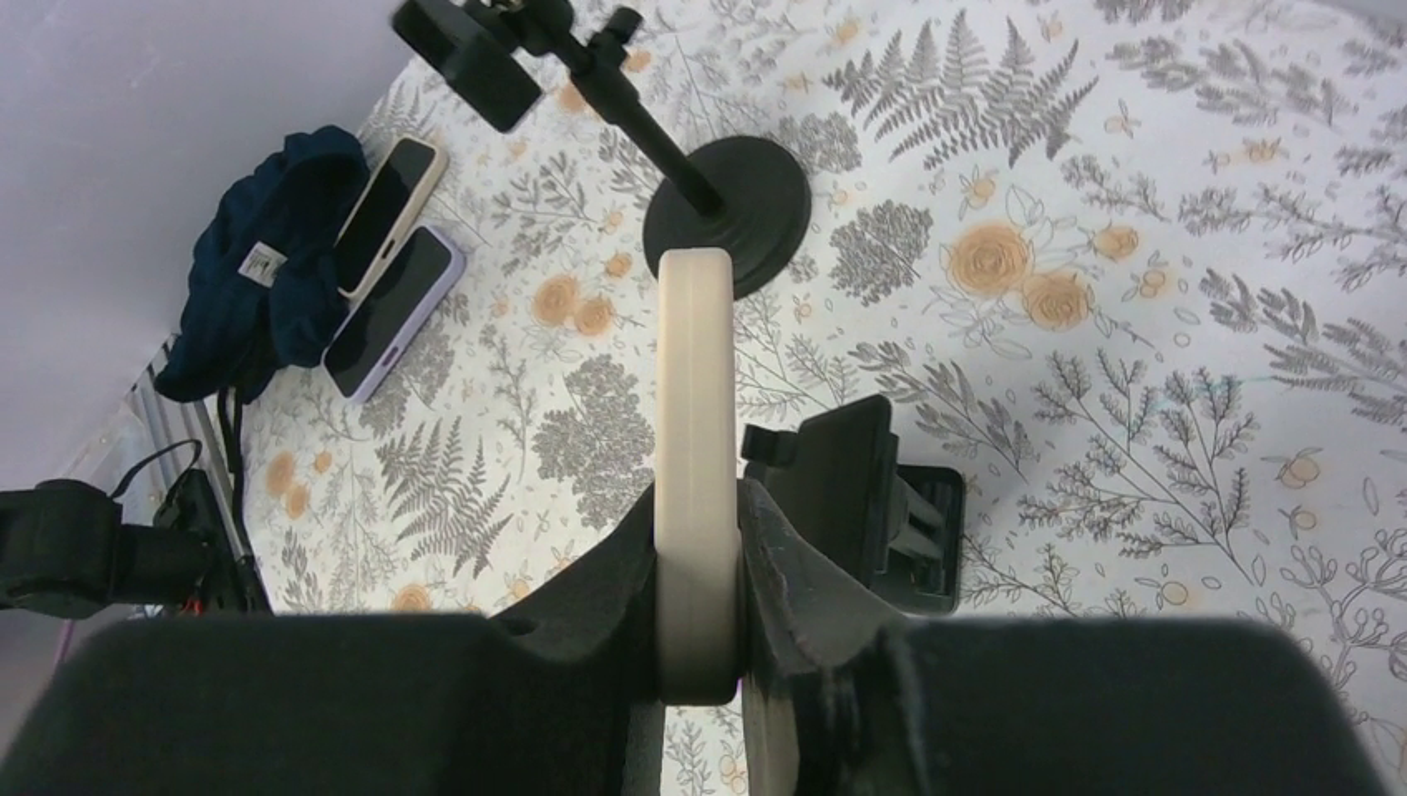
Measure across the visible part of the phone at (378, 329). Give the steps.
Actual size ≈ 14.9 cm
Opposite edges: (337, 386), (445, 241)
Size in the image = sqrt((445 - 337)^2 + (386 - 241)^2) = 181 px
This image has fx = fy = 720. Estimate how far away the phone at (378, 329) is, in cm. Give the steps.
Distance from the camera = focal length * actual size / size in the image = 720 * 14.9 / 181 = 59.3 cm
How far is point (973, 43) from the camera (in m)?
0.409
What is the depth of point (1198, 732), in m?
0.031
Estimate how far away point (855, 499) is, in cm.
23.8
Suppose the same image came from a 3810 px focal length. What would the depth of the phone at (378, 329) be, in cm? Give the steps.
Distance from the camera = focal length * actual size / size in the image = 3810 * 14.9 / 181 = 313.6 cm
